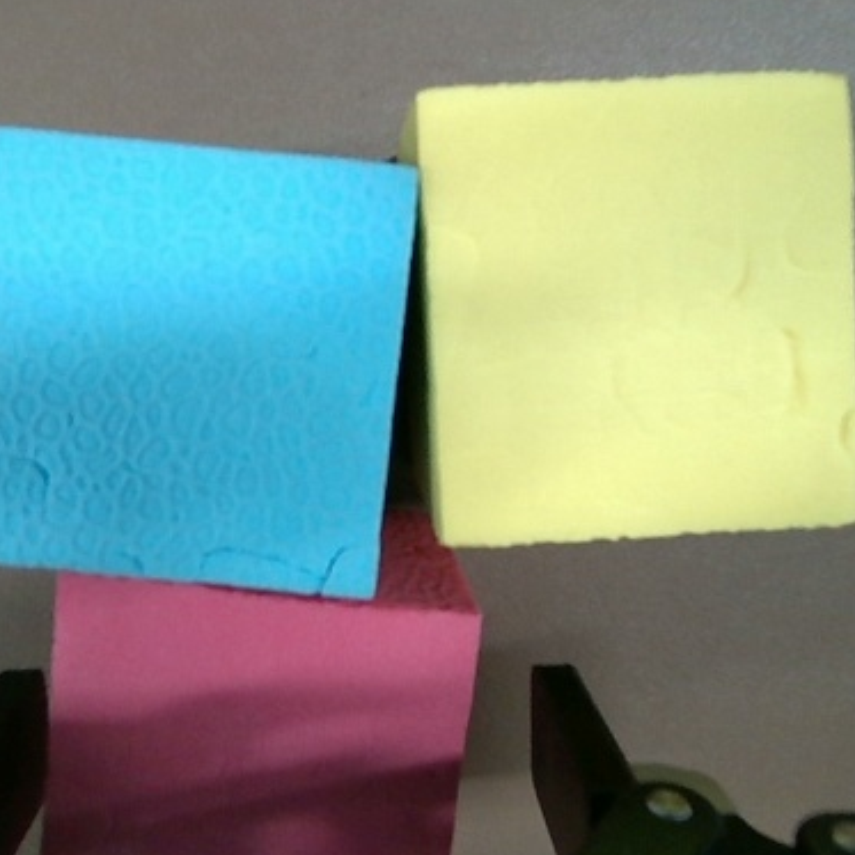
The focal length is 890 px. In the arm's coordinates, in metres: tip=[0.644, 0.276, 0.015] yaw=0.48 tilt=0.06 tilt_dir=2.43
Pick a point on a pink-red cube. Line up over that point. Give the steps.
Pink-red cube: at (267, 736)
Going straight down, the gripper lands at: (290, 684)
Error right in the image ≈ 0.000 m
Error up in the image ≈ 0.011 m (measured parallel to the ground, though from here the point appears below the landing spot)
Image right, in the arm's axes = (cos(yaw), sin(yaw)) = (cos(0.48), sin(0.48)) = (0.887, 0.462)
Image up, in the arm's axes = (-sin(yaw), cos(yaw)) = (-0.462, 0.887)
Move = error right × image right + error up × image up = 0.000 × (0.887, 0.462) + 0.011 × (-0.462, 0.887) = (-0.005, 0.010) m
Goal = tip + move = (0.644, 0.276) + (-0.005, 0.010) = (0.639, 0.286) m
Distance to move = √((-0.005)² + 0.010²) = 0.011 m
Lined up already (within 0.02 m)? 0.011 < 0.02, so yes
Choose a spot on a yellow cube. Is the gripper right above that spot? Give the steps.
Yellow cube: at (640, 303)
Going straight down, the gripper lands at: (290, 684)
Error right in the image ≈ 0.050 m
Error up in the image ≈ 0.070 m
Image right, in the arm's axes = (cos(yaw), sin(yaw)) = (cos(0.48), sin(0.48)) = (0.887, 0.462)
Image up, in the arm's axes = (-sin(yaw), cos(yaw)) = (-0.462, 0.887)
Move = error right × image right + error up × image up = 0.050 × (0.887, 0.462) + 0.070 × (-0.462, 0.887) = (0.012, 0.085) m
Goal = tip + move = (0.644, 0.276) + (0.012, 0.085) = (0.656, 0.361) m
Distance to move = √(0.012² + 0.085²) = 0.086 m
Lined up (within 0.02 m)? 0.086 ≥ 0.02, so no
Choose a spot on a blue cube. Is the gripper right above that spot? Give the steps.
Blue cube: at (182, 358)
Going straight down, the gripper lands at: (290, 684)
Error right in the image ≈ -0.010 m
Error up in the image ≈ 0.064 m
Image right, in the arm's axes = (cos(yaw), sin(yaw)) = (cos(0.48), sin(0.48)) = (0.887, 0.462)
Image up, in the arm's axes = (-sin(yaw), cos(yaw)) = (-0.462, 0.887)
Move = error right × image right + error up × image up = -0.010 × (0.887, 0.462) + 0.064 × (-0.462, 0.887) = (-0.038, 0.052) m
Goal = tip + move = (0.644, 0.276) + (-0.038, 0.052) = (0.606, 0.328) m
Distance to move = √((-0.038)² + 0.052²) = 0.064 m
Lined up (within 0.02 m)? 0.064 ≥ 0.02, so no
